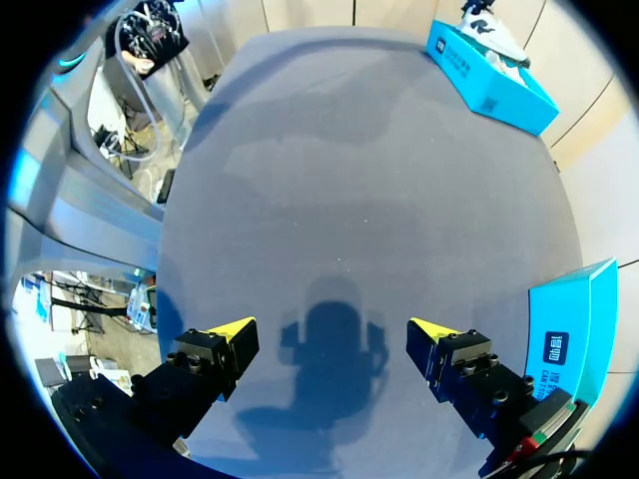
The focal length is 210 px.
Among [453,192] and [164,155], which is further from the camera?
[164,155]

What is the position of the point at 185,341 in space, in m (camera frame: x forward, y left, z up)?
(0.061, 0.058, -0.038)

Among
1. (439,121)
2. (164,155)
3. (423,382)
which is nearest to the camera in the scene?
(423,382)

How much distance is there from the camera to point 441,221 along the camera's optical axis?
0.909 feet

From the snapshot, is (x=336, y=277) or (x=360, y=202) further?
(x=360, y=202)

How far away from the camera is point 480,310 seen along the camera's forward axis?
0.800 feet

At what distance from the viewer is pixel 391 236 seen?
27.3cm

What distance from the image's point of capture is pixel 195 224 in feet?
0.93

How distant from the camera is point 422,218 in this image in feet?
0.91

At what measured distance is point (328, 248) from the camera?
10.62 inches

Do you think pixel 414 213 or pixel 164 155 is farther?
pixel 164 155

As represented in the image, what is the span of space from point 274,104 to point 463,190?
389 mm

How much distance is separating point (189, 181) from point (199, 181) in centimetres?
2.6

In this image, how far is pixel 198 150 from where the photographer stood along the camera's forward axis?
0.32 meters

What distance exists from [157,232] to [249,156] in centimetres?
49.7

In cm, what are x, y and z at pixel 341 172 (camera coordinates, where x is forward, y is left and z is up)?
(29.7, -1.2, 10.8)

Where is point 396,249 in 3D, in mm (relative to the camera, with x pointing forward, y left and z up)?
(268, -83, -6)

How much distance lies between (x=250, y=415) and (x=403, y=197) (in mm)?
395

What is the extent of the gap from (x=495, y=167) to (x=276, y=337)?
0.48m

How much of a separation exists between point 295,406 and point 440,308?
238 millimetres

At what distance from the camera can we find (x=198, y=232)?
0.28 meters

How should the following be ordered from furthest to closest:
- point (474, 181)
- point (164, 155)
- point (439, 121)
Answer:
1. point (164, 155)
2. point (439, 121)
3. point (474, 181)

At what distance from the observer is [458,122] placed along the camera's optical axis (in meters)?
0.33
